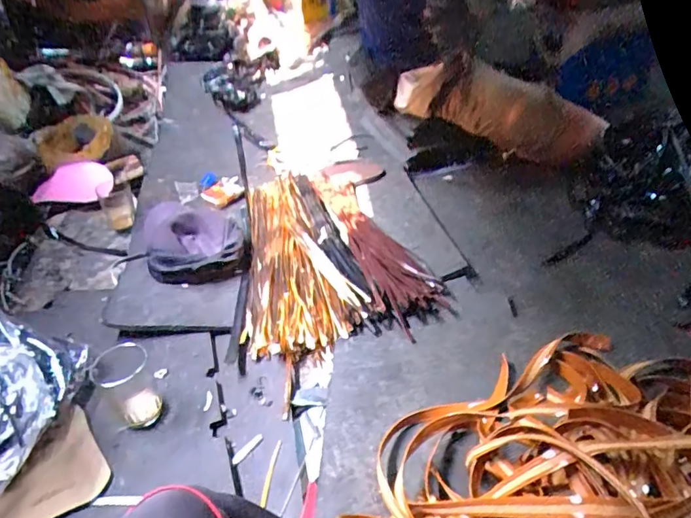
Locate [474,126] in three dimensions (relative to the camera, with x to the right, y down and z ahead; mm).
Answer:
(272, -279, 1028)

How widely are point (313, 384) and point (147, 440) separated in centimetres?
22.0

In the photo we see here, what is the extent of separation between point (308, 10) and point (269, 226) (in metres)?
0.787

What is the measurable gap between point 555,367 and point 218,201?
784 mm

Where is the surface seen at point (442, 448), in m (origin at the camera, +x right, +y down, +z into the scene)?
(0.111, 0.217, 0.558)

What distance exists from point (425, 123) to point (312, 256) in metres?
0.402

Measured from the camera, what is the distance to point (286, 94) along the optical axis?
144.6 centimetres

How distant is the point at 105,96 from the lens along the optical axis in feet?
4.792

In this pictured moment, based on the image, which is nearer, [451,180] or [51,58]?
[451,180]

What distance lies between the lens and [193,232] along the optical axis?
934mm

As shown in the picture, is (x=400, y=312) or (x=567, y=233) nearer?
(x=400, y=312)

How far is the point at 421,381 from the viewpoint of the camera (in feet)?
2.072

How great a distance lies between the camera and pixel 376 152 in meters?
1.220

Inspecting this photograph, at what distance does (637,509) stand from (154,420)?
53.3 cm

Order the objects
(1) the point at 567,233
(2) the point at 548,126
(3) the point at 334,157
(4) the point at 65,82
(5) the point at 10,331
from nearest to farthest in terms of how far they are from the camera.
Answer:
(5) the point at 10,331
(1) the point at 567,233
(2) the point at 548,126
(3) the point at 334,157
(4) the point at 65,82

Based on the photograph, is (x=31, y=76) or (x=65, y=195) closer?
(x=65, y=195)

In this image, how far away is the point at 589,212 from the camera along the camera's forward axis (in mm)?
851

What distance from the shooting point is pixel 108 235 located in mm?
1031

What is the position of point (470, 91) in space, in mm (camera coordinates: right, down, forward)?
(255, -341, 995)

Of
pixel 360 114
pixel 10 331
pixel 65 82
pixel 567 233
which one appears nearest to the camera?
pixel 10 331

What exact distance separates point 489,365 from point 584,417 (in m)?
0.167

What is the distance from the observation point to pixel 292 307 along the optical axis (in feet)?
2.483

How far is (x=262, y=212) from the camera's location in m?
1.003
